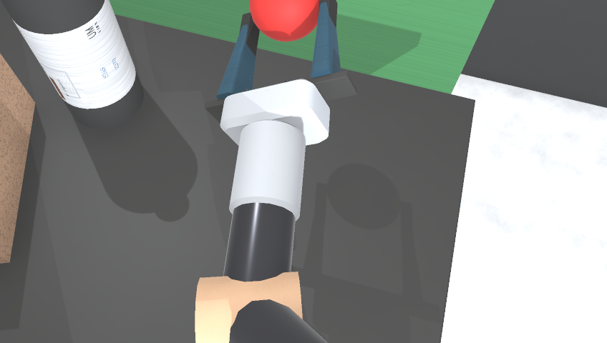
Pixel x=557, y=88 or pixel x=110, y=55: which one is nearer the camera? pixel x=110, y=55
Estimate how far pixel x=360, y=143 lies from pixel x=3, y=87 in the physical scene. No need to be exact. 391 mm
What is the distance between the camera and pixel x=374, y=163? No need to be exact. 593 mm
How far away does pixel x=341, y=246 sit from the point where this was shot? No need to be exact. 543 mm
